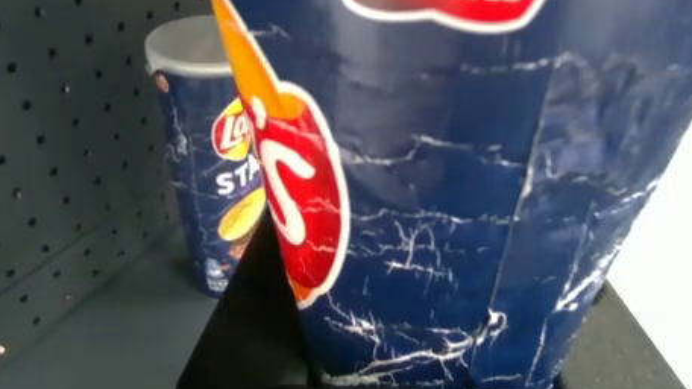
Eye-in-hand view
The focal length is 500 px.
Query: How much distance separates the camera from the spot at pixel (217, 69)?
a: 58.0cm
b: 27.3cm
Result: b
Query: Can you tell how far the spot at pixel (327, 107) is from the camera?
a: 4.8cm
b: 7.9cm
c: 1.8cm
d: 2.9cm
Result: a
Query: Estimate how far from the lens the spot at pixel (73, 371) is.
a: 76.9cm
b: 35.2cm
Result: b
Query: If I'm looking through this camera, how far away is the spot at pixel (410, 75)?
a: 2.5cm
b: 4.3cm
Result: b
